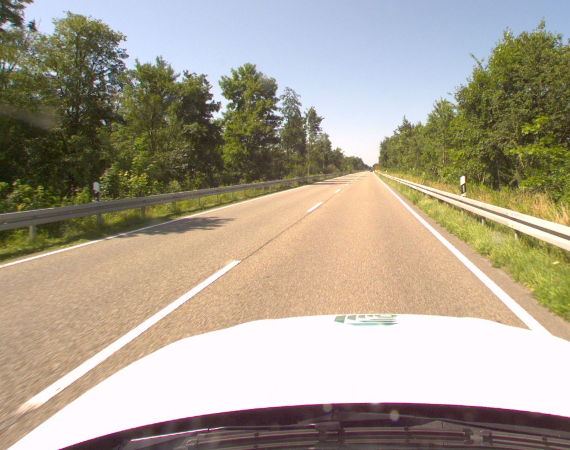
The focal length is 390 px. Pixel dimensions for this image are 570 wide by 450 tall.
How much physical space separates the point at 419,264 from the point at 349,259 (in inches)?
47.1

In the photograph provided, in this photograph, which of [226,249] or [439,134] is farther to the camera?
[439,134]

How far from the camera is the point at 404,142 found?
53.5 m

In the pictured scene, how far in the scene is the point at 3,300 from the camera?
18.6 ft

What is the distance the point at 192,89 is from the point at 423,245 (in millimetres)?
26958

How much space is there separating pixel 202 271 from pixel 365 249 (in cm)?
294

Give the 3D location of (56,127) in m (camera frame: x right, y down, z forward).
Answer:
(-17.21, -7.67, 33.21)

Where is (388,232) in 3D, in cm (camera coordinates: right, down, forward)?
(249, 19, 909)

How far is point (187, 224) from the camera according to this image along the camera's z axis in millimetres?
11959

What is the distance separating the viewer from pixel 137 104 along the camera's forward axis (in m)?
31.8

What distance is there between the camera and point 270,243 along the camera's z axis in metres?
8.42

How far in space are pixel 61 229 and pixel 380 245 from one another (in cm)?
760

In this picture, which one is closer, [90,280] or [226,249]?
[90,280]

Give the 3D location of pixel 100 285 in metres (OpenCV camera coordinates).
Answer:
(-2.39, 0.76, 6.01)

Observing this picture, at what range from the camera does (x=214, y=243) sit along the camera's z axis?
29.2 feet

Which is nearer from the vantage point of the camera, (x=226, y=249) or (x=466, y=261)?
(x=466, y=261)

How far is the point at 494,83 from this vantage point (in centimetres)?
1880

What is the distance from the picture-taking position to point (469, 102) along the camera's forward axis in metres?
20.0

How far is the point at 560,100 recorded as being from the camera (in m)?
16.0

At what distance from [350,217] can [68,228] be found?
8285mm

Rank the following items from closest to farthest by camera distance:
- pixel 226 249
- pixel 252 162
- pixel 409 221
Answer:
pixel 226 249, pixel 409 221, pixel 252 162

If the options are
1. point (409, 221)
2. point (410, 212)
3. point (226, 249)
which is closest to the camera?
point (226, 249)

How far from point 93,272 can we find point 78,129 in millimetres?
42146
